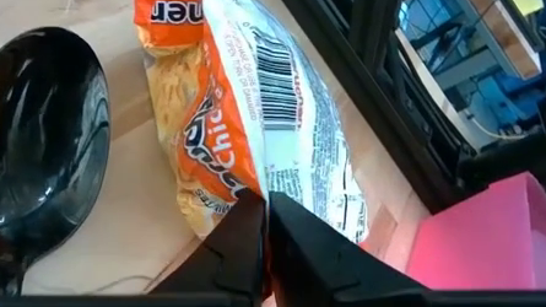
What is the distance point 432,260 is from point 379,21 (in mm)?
143

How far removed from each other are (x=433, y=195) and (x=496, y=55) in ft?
3.530

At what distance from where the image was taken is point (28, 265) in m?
0.100

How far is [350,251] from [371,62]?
20.9 centimetres

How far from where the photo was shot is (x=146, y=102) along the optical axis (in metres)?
0.154

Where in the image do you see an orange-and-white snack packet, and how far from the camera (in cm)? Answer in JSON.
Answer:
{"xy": [236, 112], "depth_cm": 10.7}

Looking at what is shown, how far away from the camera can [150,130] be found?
150mm

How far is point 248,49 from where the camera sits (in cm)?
11.8

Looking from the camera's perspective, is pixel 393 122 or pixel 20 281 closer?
pixel 20 281

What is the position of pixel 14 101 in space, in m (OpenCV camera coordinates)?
(-0.065, -0.013, 0.094)

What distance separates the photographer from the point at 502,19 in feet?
3.668

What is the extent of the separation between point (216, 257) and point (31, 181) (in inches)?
2.17

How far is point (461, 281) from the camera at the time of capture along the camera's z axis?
198mm

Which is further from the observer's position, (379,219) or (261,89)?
(379,219)

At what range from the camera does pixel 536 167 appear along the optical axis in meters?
0.262

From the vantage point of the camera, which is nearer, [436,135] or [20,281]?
[20,281]

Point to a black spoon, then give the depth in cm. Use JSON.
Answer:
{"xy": [27, 161], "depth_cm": 9.2}

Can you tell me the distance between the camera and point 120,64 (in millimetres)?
153

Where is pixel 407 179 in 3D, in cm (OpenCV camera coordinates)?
(9.2, 1.8, 28.6)
